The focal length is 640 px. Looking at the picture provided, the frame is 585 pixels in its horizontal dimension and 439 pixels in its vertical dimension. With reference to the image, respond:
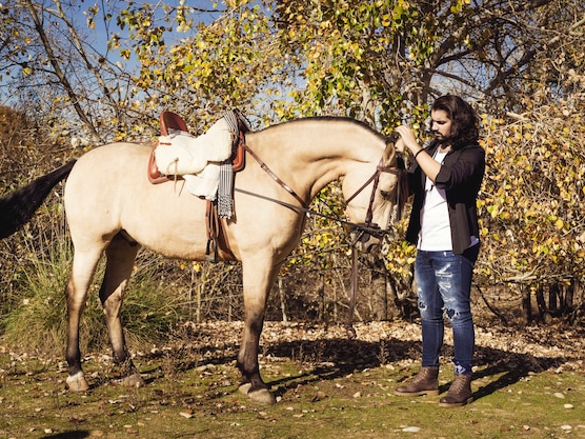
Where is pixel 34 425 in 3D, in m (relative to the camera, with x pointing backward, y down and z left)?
(-3.85, 1.23, 1.53)

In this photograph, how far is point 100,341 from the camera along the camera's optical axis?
648 cm

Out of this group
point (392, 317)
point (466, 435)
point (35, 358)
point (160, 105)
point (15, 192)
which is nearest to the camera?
point (466, 435)

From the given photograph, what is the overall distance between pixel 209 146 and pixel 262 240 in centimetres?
72

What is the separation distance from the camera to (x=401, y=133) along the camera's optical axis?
4.03 m

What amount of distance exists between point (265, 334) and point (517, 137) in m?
4.06

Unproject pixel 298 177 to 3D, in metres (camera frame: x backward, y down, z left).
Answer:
(-4.32, -0.28, -0.04)

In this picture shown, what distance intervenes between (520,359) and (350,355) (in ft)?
5.21

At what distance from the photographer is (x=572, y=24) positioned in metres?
7.87

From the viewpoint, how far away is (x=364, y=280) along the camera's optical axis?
11.2 meters

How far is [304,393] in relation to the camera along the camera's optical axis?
4663mm

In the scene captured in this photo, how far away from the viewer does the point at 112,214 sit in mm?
4784

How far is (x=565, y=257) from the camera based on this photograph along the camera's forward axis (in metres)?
6.75

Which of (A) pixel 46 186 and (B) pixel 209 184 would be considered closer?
(B) pixel 209 184

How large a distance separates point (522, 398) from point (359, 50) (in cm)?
315

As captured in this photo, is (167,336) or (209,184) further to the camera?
(167,336)

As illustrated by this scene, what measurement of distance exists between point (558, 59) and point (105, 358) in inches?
236

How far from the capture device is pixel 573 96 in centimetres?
624

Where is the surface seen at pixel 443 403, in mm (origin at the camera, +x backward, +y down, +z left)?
(-4140, 1194, -979)

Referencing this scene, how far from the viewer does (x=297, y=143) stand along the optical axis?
427 centimetres

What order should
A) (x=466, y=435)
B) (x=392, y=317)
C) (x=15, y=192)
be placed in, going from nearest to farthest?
1. (x=466, y=435)
2. (x=15, y=192)
3. (x=392, y=317)

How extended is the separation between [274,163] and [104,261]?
139 inches

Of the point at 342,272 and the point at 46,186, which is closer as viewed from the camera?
the point at 46,186
